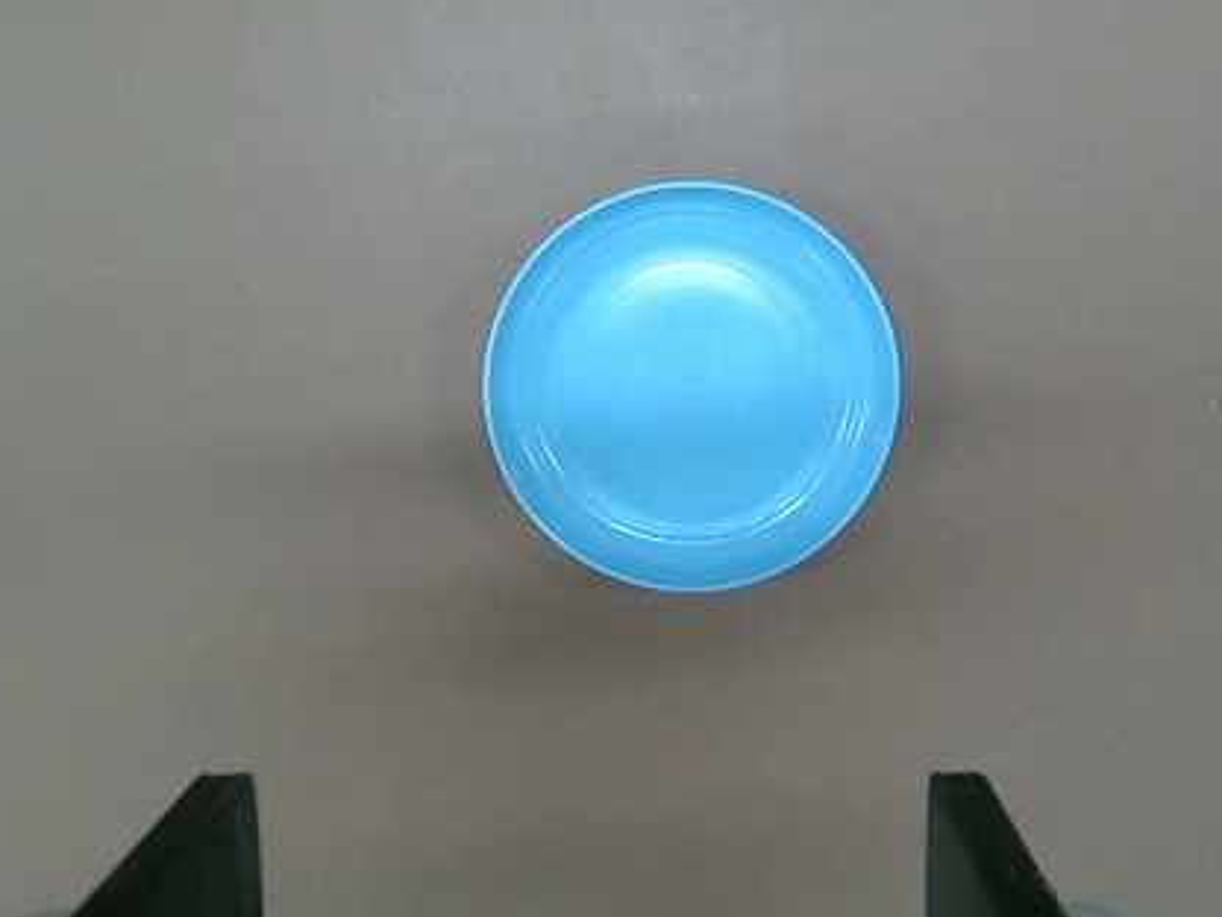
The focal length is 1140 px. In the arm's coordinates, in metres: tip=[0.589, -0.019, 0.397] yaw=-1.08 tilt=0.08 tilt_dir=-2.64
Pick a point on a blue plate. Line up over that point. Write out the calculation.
Blue plate: pixel (694, 354)
Where the gripper would land: (645, 360)
Error right in the image ~ 0.024 m
Error up in the image ~ 0.003 m
Image right, in the arm's axes = (cos(yaw), sin(yaw)) = (cos(-1.08), sin(-1.08)) = (0.471, -0.882)
Image up, in the arm's axes = (-sin(yaw), cos(yaw)) = (0.882, 0.471)
Move = error right * image right + error up * image up = 0.024 * (0.471, -0.882) + 0.003 * (0.882, 0.471) = (0.014, -0.020) m
Target = tip + move = (0.589, -0.019) + (0.014, -0.020) = (0.603, -0.039) m
Distance to move = sqrt(0.014**2 + (-0.020)**2) = 0.024 m
Lined up before moving (within 0.02 m)? 0.024 >= 0.02, so no
